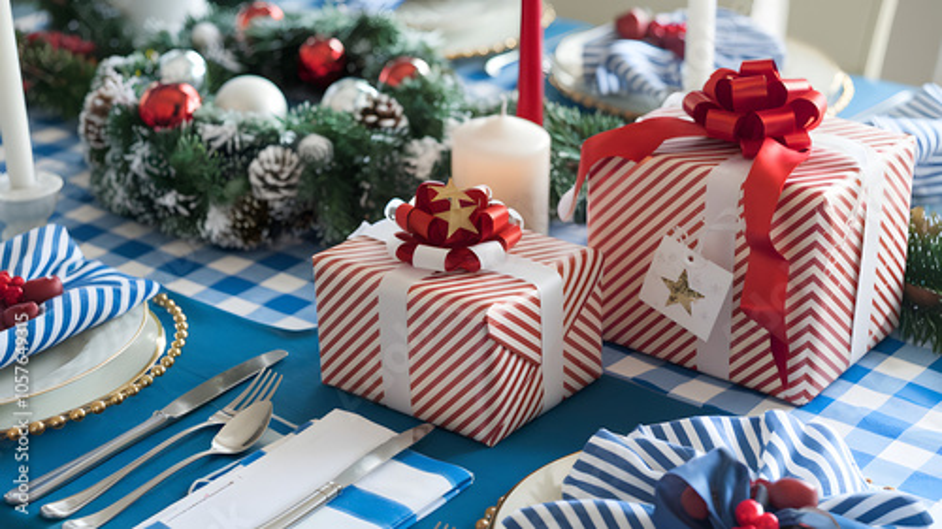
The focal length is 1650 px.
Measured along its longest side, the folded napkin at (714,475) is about 25.6 centimeters.
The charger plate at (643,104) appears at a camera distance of 158.8 centimeters.
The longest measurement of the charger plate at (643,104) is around 29.4 centimeters.
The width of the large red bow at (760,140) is 18.0 centimeters.
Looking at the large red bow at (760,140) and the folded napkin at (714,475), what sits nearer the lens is the folded napkin.
